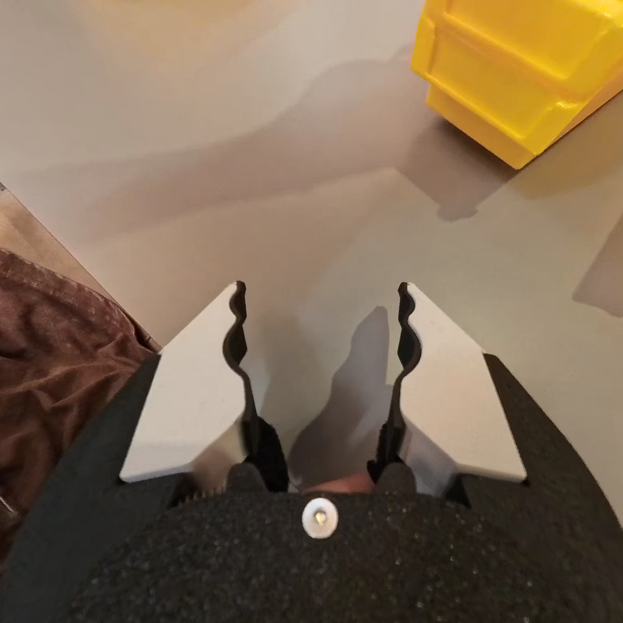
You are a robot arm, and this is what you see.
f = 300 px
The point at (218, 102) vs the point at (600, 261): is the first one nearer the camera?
no

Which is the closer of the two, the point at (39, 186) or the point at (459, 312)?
the point at (459, 312)

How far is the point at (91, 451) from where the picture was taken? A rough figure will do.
7 centimeters

